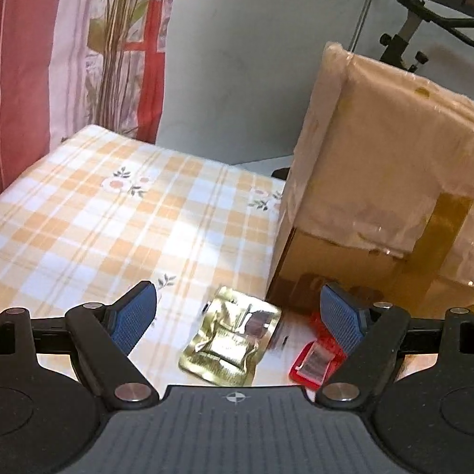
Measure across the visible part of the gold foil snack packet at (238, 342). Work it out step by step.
Physical span ≈ 5.6 cm
Edges: (199, 325), (263, 354)
Span in pixels = √((263 − 199)² + (354 − 325)²) = 70 px
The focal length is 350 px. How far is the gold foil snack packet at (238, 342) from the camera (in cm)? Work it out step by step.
Depth = focal length × physical span / span in pixels = 350 × 5.6 / 70 = 28.0 cm
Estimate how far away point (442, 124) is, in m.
0.197
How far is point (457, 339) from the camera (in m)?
0.072
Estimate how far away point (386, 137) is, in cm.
21.2
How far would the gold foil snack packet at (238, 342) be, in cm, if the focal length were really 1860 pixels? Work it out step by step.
Depth = focal length × physical span / span in pixels = 1860 × 5.6 / 70 = 148.8 cm
